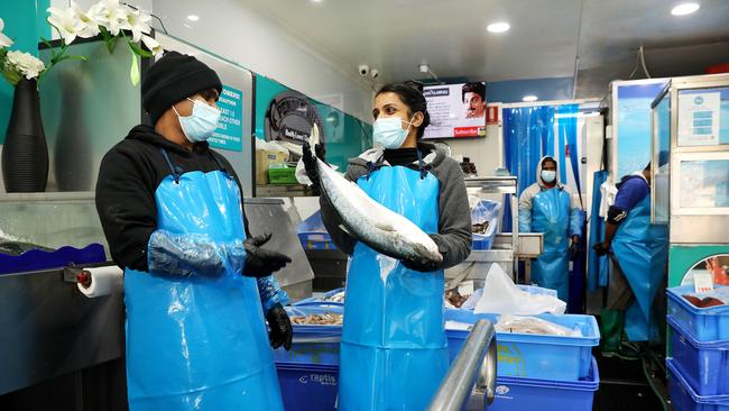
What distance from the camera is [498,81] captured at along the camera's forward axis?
7414mm

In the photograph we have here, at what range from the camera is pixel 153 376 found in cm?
129

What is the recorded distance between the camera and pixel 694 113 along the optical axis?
3168mm

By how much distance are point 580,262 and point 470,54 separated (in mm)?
2876

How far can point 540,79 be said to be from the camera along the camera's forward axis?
7.28 metres

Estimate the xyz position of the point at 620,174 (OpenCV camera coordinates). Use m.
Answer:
(2.60, -0.31, 5.23)

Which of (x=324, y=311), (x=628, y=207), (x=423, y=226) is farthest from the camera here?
(x=628, y=207)

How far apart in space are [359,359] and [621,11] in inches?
162

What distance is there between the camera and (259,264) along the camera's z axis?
1.29 meters

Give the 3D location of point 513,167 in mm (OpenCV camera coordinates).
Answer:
(2021, -511, 7020)

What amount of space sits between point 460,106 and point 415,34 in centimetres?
196

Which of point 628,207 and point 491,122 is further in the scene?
point 491,122

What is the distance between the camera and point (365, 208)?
5.06 feet

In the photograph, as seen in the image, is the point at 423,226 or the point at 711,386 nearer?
the point at 423,226

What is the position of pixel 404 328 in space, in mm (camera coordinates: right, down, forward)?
(126, 387, 1628)

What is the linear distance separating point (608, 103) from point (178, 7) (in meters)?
4.77

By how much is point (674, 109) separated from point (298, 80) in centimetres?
333

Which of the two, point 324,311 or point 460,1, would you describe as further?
point 460,1

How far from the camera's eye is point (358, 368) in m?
1.64

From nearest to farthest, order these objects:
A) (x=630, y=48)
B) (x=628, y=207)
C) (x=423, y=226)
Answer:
(x=423, y=226), (x=628, y=207), (x=630, y=48)

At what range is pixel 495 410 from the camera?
69.2 inches

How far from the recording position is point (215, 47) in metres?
3.88

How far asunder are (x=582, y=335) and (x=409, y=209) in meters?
0.74
